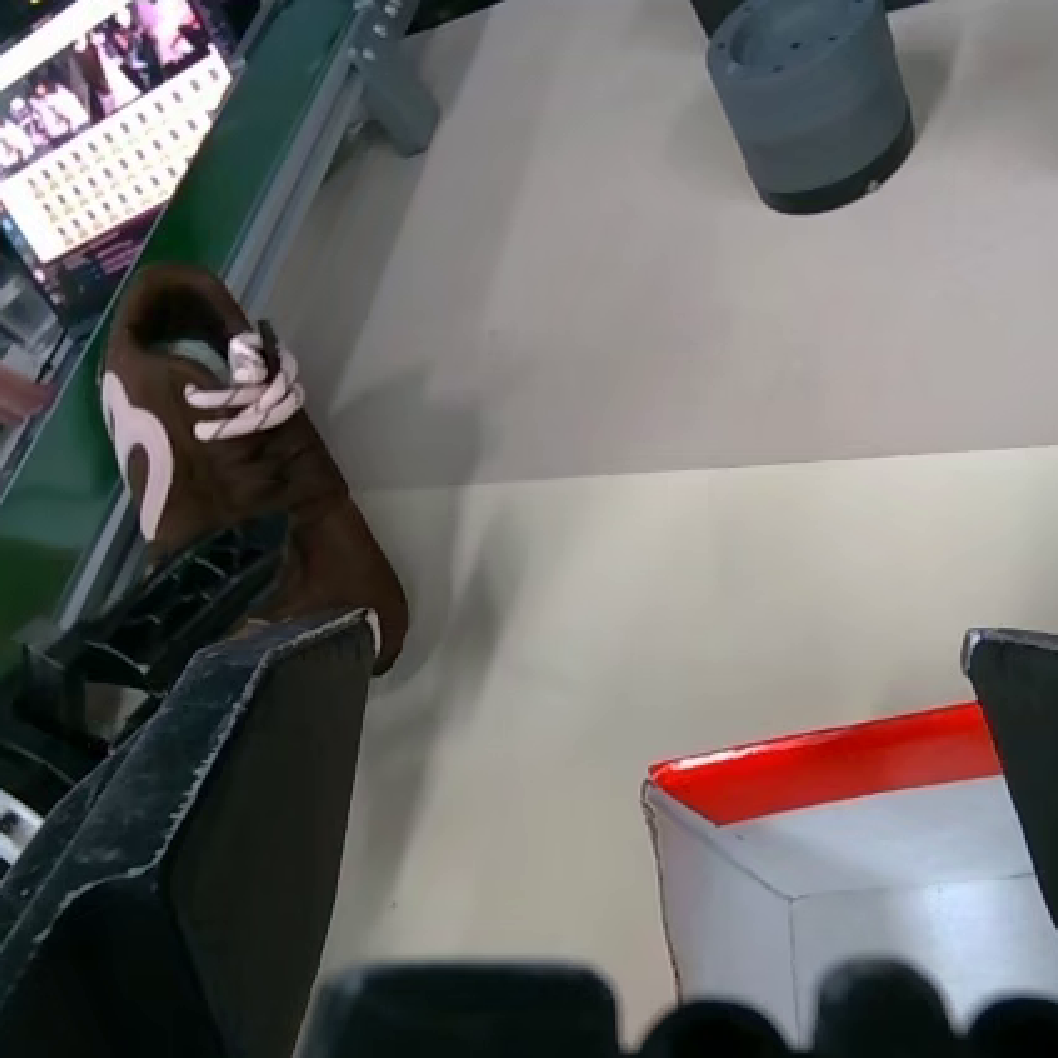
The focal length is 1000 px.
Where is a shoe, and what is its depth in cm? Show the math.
Pixel: (216, 438)
Edge pixels: (144, 527), (320, 443)
Apparent size = √((320 − 144)² + (527 − 443)²) = 195 px
True size ≈ 5.9 cm
Depth = focal length × true size / apparent size = 1000 × 5.9 / 195 = 30.3 cm
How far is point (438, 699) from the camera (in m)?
0.298
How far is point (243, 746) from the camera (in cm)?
6.8
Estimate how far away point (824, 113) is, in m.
0.317
